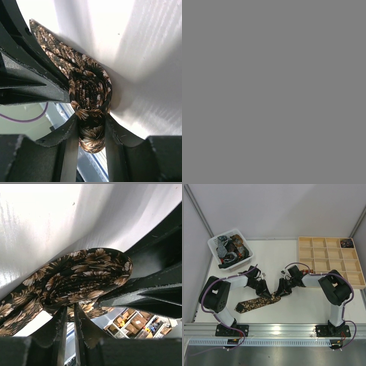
how far is the roll at column 81, row 276 off the gripper centerline, left or right? Round it.
1 cm to the right
how far do the fingers have to go forward to get to the roll at column 81, row 276
Round it.
1 cm
